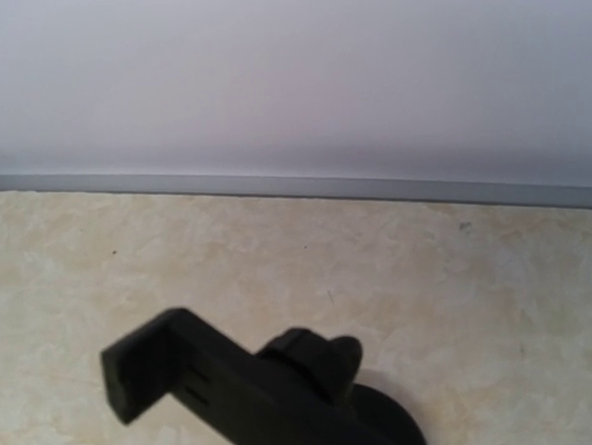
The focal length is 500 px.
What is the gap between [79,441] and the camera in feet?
1.029

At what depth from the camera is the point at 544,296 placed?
34.0cm

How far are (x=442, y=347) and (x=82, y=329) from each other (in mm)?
265

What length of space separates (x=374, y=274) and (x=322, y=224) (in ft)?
0.195

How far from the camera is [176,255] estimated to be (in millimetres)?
395

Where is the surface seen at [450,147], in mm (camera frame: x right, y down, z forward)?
(123, -60, 393)

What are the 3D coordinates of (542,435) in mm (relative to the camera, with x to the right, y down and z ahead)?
(156, 134, 286)

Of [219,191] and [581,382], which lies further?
[219,191]

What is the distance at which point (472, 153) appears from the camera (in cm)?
39.5

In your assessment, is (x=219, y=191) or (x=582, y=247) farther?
(x=219, y=191)

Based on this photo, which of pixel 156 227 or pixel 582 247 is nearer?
pixel 582 247

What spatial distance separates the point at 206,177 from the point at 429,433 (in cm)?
28.5

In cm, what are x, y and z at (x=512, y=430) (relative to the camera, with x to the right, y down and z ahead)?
(13.7, 13.1, 29.1)

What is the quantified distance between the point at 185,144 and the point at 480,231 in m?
0.256

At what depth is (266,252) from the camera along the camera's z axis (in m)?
0.387

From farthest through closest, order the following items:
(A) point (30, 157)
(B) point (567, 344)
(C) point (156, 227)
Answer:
(A) point (30, 157) > (C) point (156, 227) > (B) point (567, 344)

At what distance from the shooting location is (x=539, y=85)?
1.086 feet

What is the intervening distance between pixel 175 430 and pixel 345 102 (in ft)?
0.858

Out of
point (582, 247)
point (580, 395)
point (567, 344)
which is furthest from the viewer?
point (582, 247)

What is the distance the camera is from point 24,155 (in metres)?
0.469

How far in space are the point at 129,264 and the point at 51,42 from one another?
18.6 cm

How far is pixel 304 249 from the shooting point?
15.18 inches

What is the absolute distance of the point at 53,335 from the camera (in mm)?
363
